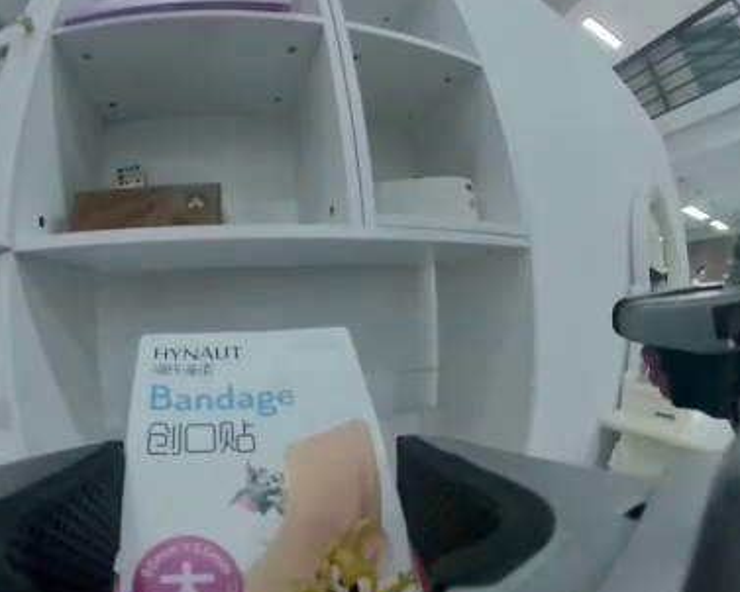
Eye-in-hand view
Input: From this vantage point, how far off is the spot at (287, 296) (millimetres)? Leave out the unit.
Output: 538
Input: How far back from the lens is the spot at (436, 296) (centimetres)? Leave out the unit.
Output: 68.1
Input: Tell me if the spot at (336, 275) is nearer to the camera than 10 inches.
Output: no
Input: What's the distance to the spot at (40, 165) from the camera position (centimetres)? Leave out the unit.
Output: 19.7
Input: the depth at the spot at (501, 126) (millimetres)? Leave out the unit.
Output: 468
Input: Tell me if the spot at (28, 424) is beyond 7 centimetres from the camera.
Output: yes
